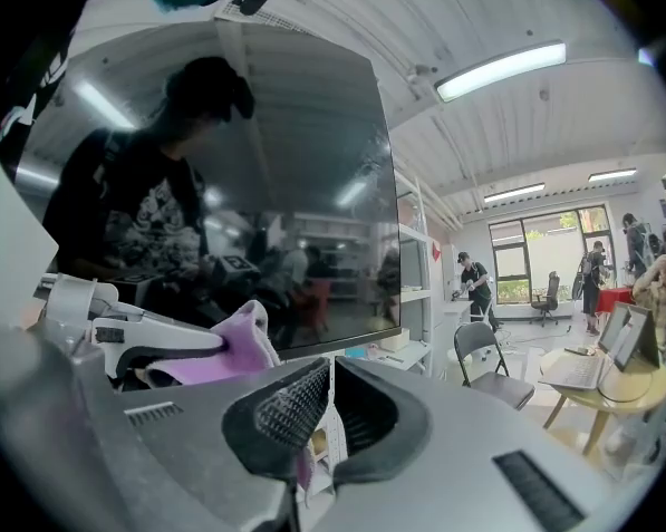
Operator: What's the length of the vector from the spot at pixel <420, 385> to the spot at pixel <233, 335>? Give it in metres.
Robot: 0.150 meters.
Operator: What depth does the camera see the spot at pixel <415, 406> at? Give it in metres.
Robot: 0.052 meters.
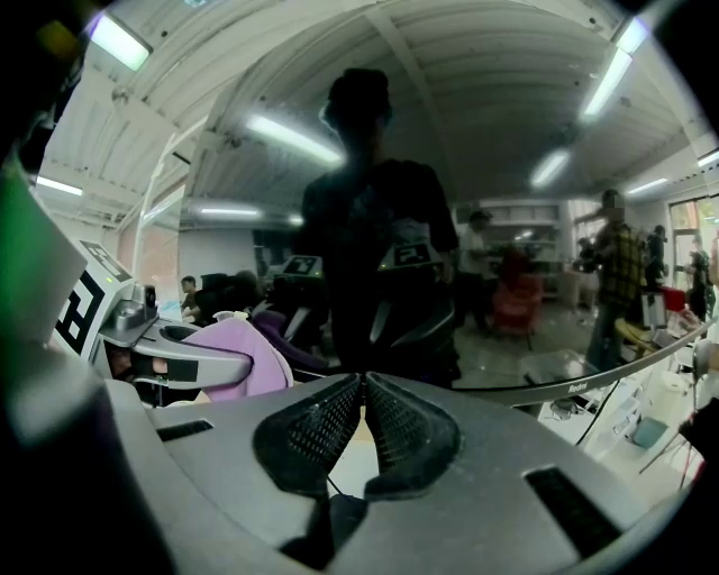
Operator: What's the length of the vector from the spot at pixel <383, 434> to the spot at pixel <239, 322>? Give it in metres.
Robot: 0.159 meters.
Operator: What depth does the camera see the spot at pixel <296, 402> at? Give it in metres.
Robot: 0.060 meters.
